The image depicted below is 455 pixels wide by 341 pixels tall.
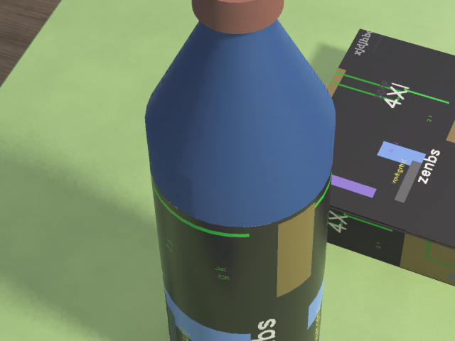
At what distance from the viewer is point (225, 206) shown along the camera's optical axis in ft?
1.27

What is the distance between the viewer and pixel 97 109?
2.014ft

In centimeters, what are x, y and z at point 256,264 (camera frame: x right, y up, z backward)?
(1.1, -3.5, -41.2)

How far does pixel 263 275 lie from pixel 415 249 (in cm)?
13.0

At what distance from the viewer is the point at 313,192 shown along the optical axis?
398 mm

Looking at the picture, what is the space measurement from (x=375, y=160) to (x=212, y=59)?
20.3cm

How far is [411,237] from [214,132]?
0.18 m

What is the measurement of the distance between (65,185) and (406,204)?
0.583 feet

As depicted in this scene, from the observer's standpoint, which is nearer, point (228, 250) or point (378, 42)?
point (228, 250)

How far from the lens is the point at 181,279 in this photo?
43.6 centimetres

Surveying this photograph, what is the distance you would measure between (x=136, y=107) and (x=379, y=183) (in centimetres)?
15.2

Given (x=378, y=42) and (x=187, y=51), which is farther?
(x=378, y=42)

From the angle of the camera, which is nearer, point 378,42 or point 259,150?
point 259,150

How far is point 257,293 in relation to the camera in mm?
427

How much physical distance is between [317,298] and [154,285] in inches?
4.07

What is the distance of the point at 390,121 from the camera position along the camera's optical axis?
564mm

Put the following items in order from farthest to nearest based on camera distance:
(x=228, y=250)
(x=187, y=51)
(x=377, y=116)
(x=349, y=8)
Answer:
(x=349, y=8)
(x=377, y=116)
(x=228, y=250)
(x=187, y=51)

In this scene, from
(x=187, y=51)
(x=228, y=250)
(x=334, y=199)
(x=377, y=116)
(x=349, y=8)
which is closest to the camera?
(x=187, y=51)

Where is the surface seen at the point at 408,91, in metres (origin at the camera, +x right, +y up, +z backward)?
(0.094, 0.041, -0.577)

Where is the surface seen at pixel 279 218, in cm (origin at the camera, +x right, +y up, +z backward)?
(1.8, -1.7, -39.5)

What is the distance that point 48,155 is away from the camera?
23.33 inches

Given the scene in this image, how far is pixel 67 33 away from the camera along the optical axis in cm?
65.5

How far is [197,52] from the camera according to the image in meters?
0.37
